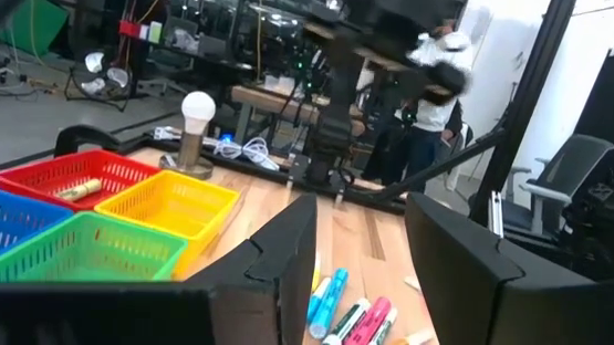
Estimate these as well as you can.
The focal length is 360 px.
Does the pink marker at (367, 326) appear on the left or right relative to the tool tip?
right
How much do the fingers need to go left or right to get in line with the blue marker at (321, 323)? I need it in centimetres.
left by 2.2 cm
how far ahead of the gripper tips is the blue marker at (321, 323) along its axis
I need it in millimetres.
approx. 182 mm
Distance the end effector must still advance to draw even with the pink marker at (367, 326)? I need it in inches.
approx. 7.6 in
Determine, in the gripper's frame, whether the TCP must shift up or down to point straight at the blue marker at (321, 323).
down
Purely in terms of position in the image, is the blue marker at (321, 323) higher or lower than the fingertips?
lower
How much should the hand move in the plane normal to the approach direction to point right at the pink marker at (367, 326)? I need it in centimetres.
right by 2.7 cm / down by 25.0 cm
